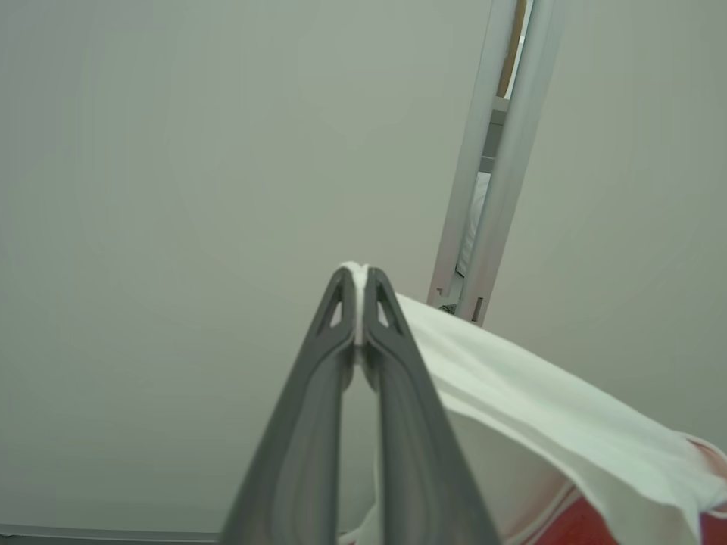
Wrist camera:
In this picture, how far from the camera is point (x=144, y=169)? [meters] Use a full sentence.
Point (x=144, y=169) is at a depth of 0.411 meters.
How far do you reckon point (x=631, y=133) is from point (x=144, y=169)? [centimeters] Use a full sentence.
The direct distance between point (x=631, y=133) and point (x=144, y=169) works out to 60.1 centimeters.
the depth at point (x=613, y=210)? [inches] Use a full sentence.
Point (x=613, y=210) has a depth from the camera of 19.5 inches.
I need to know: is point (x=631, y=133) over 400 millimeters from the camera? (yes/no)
Yes
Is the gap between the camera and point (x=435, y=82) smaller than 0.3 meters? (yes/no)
No
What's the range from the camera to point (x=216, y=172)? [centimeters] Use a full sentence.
The z-distance from the camera to point (x=216, y=172) is 42.5 centimeters.
